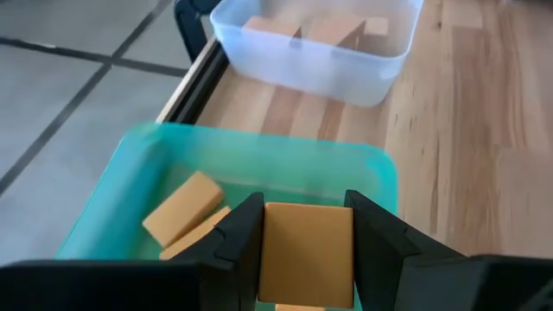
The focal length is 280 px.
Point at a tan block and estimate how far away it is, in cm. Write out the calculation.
Position in the image: (196, 198)
Opposite edges: (153, 237), (213, 182)
Size in the image = √((213 − 153)² + (237 − 182)²) = 81 px
True size ≈ 6.0 cm
Depth = focal length × true size ÷ size in the image = 280 × 6.0 ÷ 81 = 20.7 cm
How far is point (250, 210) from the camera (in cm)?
8.7
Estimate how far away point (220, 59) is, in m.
0.320
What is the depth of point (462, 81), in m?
0.284
